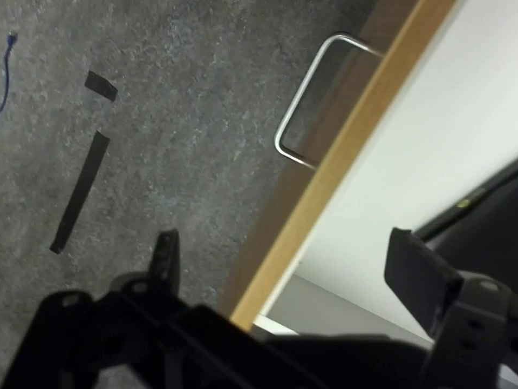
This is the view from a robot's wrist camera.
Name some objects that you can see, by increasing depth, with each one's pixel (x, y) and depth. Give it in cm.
- wooden drawer: [365, 86], 25.0 cm
- black tape strip: [94, 82], 114.0 cm
- black tape strip: [100, 143], 120.7 cm

